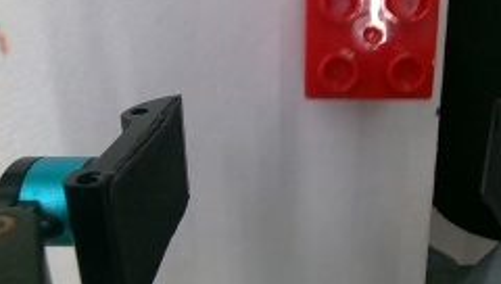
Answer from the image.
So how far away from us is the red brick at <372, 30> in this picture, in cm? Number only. 9.7
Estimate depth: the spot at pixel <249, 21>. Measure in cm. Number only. 14.8
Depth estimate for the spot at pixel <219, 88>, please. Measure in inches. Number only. 6.2
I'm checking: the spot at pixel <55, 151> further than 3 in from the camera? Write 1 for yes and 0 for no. 1
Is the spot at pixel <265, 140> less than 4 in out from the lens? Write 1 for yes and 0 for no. 0
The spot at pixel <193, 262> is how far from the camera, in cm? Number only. 17.8
